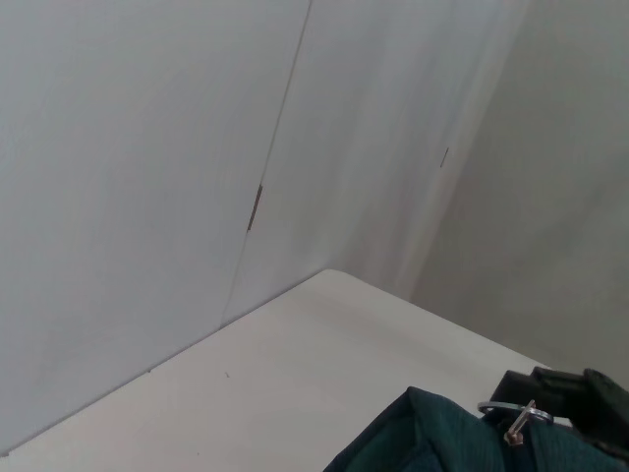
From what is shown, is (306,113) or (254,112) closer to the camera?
(254,112)

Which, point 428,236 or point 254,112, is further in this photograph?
point 428,236

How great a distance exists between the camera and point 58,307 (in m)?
0.336

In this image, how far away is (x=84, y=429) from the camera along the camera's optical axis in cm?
40.7

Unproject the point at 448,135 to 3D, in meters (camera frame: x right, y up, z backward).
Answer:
(0.260, 0.191, -1.109)

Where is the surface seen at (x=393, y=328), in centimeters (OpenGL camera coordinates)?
(10.2, -10.8, -71.3)

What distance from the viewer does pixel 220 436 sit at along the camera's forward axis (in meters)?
0.445

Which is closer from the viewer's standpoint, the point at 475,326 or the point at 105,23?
the point at 105,23

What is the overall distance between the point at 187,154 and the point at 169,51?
0.074 m

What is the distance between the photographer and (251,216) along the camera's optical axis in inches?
19.91

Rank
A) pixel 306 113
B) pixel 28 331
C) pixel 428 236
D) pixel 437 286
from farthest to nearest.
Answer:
pixel 437 286
pixel 428 236
pixel 306 113
pixel 28 331

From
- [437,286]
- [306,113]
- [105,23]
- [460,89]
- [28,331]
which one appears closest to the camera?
[105,23]

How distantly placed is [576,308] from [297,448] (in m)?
1.232

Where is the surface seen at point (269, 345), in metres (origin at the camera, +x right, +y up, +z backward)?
(-0.037, -0.105, -0.585)

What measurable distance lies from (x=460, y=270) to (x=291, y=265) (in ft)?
3.374

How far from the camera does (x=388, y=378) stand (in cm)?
60.3

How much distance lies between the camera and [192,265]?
452 millimetres

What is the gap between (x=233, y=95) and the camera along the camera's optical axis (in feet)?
1.313

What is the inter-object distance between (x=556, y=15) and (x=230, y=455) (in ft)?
4.341

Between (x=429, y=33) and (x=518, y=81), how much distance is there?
2.636 feet

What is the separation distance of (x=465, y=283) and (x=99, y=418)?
1299mm

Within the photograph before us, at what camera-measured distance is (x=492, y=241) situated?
5.051 feet

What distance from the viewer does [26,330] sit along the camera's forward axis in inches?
12.65
